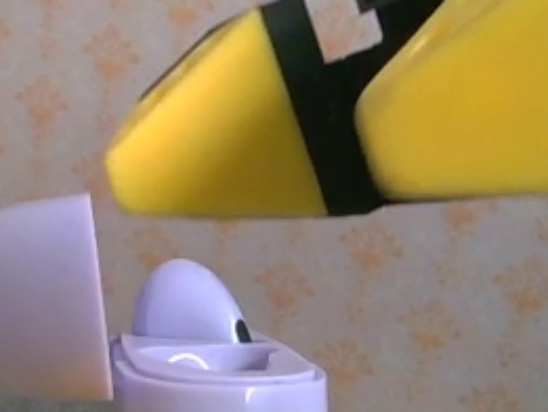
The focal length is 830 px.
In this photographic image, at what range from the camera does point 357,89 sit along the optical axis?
0.225 meters

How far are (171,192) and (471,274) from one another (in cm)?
58.5

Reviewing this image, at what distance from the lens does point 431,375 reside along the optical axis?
77.6 cm

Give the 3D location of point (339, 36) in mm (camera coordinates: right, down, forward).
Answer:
(55, -146, 725)

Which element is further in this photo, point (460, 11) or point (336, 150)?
point (336, 150)

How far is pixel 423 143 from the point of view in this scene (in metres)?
0.110

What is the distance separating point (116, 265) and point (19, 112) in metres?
0.188

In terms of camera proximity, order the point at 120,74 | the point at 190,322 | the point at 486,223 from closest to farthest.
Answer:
1. the point at 190,322
2. the point at 486,223
3. the point at 120,74

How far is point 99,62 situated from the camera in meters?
0.799

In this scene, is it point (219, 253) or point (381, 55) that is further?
point (219, 253)

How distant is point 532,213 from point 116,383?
675mm

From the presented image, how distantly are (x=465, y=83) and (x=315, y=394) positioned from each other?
4.9 centimetres

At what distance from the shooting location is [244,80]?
0.676 ft

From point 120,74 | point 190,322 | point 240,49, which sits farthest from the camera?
point 120,74

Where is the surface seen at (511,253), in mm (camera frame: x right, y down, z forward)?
(202, 41, 726)

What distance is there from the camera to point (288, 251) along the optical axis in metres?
0.788

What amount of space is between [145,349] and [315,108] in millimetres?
140

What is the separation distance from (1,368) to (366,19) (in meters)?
0.670

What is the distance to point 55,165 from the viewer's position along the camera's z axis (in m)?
0.844

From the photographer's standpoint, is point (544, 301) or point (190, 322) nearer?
point (190, 322)

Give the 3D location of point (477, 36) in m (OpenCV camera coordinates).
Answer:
(0.025, -0.021, 0.106)

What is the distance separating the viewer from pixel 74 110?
2.690 ft

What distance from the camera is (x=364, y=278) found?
77.2cm
